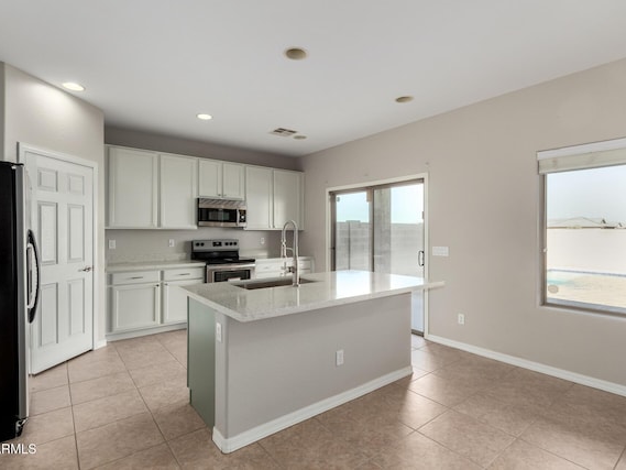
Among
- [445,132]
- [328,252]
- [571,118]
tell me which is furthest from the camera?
[328,252]

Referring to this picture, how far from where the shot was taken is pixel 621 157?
2.79m

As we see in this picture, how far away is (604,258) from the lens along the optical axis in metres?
3.01

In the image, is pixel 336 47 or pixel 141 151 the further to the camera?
pixel 141 151

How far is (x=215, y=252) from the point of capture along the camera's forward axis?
526 cm

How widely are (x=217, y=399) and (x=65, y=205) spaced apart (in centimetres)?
267

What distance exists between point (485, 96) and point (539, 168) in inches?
37.2

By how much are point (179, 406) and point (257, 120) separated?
3274mm

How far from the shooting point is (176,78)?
3068 millimetres

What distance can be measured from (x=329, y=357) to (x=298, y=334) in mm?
376

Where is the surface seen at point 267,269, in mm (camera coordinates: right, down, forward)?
(-734, 555, 5396)

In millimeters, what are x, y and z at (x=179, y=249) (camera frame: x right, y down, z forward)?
(-2036, 221, 5072)

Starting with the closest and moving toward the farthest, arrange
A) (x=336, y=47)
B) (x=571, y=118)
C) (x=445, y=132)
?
1. (x=336, y=47)
2. (x=571, y=118)
3. (x=445, y=132)

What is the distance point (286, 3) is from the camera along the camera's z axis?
6.78 feet

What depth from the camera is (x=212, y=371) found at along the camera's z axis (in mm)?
2240

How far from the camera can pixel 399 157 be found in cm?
452

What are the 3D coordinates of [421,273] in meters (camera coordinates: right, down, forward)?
(1.42, 0.51, 4.38)

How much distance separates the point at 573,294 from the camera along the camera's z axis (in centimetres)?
318

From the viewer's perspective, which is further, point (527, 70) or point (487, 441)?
point (527, 70)

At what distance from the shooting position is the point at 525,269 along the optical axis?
3333 mm

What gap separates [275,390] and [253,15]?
2497 mm

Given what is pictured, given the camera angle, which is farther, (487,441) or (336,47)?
(336,47)

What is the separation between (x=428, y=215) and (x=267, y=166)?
3.11m
